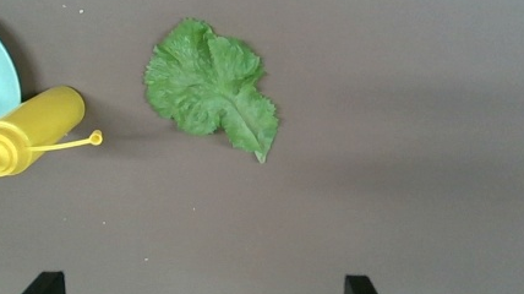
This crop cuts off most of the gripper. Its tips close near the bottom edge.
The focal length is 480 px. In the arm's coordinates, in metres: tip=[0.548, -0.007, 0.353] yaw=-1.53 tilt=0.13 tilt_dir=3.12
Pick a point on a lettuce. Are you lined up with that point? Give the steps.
Lettuce: at (208, 88)
Where the gripper would land: (229, 90)
Error right in the picture: about -0.022 m
Error up in the picture: about 0.002 m
Picture right, in the arm's axes = (cos(yaw), sin(yaw)) = (cos(-1.53), sin(-1.53)) = (0.041, -0.999)
Picture up, in the arm's axes = (-sin(yaw), cos(yaw)) = (0.999, 0.041)
Move = error right * picture right + error up * picture up = -0.022 * (0.041, -0.999) + 0.002 * (0.999, 0.041) = (0.001, 0.022) m
Goal = tip + move = (0.548, -0.007) + (0.001, 0.022) = (0.549, 0.015) m
Length of the move = sqrt(0.001^2 + 0.022^2) = 0.022 m
Lined up (within 0.02 m)? 0.022 >= 0.02, so no
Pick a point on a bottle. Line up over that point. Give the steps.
Bottle: at (28, 134)
Where the gripper would land: (229, 90)
Error right in the picture: about -0.162 m
Error up in the picture: about -0.010 m
Picture right, in the arm's axes = (cos(yaw), sin(yaw)) = (cos(-1.53), sin(-1.53)) = (0.041, -0.999)
Picture up, in the arm's axes = (-sin(yaw), cos(yaw)) = (0.999, 0.041)
Move = error right * picture right + error up * picture up = -0.162 * (0.041, -0.999) + (-0.010) * (0.999, 0.041) = (-0.017, 0.161) m
Goal = tip + move = (0.548, -0.007) + (-0.017, 0.161) = (0.531, 0.154) m
Length of the move = sqrt((-0.017)^2 + 0.161^2) = 0.162 m
Lined up already (within 0.02 m)? 0.162 >= 0.02, so no
